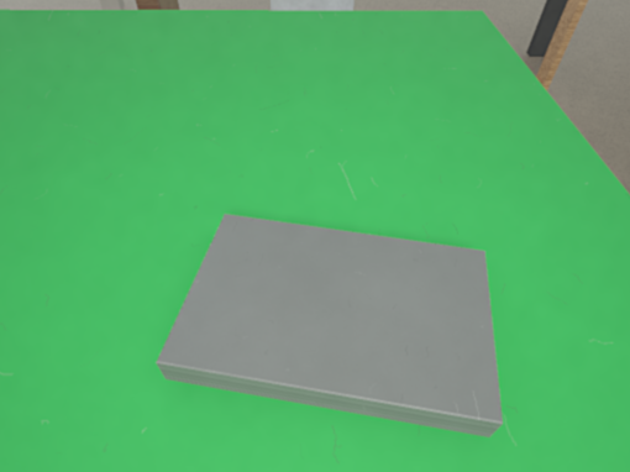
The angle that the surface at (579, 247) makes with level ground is 0 deg.
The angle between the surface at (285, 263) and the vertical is 90 deg.
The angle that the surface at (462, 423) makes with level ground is 89 deg.
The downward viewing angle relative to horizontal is 47 deg.
